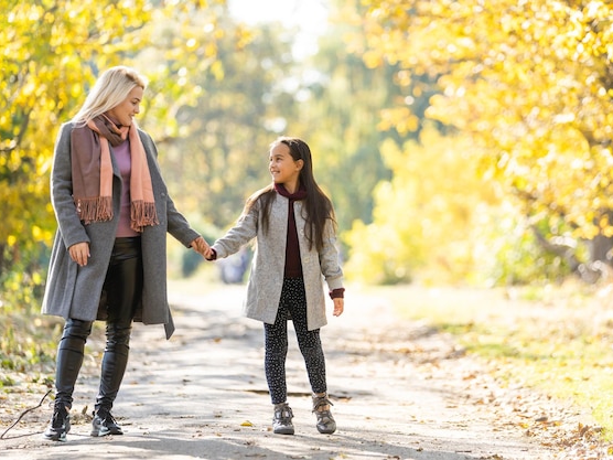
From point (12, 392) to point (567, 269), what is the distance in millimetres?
25567

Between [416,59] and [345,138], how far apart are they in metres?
50.8

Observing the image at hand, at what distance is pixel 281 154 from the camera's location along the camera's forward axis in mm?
12492

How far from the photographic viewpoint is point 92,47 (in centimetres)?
2281

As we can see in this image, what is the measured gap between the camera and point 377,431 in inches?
512

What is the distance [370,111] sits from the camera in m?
74.2

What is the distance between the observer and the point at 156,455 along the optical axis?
10466 mm

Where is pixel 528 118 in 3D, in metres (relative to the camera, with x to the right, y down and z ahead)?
(2.50, -1.25, 24.24)

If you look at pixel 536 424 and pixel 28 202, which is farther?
pixel 28 202

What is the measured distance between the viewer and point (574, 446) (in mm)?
12629

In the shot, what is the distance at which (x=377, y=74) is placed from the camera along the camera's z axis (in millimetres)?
74047

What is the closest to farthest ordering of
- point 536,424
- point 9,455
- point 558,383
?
1. point 9,455
2. point 536,424
3. point 558,383

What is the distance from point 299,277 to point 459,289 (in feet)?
108

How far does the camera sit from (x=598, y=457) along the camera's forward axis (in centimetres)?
1191

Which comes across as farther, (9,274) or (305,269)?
(9,274)

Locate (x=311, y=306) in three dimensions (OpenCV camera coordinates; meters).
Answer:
(0.03, 0.44, 12.40)

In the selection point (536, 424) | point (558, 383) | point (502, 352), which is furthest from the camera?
point (502, 352)

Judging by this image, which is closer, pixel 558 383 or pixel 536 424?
pixel 536 424

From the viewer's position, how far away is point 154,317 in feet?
38.7

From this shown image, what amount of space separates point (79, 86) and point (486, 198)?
2580 centimetres

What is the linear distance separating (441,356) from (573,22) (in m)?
7.66

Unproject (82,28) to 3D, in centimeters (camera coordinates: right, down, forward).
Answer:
(-248, -223, 2386)

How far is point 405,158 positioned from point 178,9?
102 ft
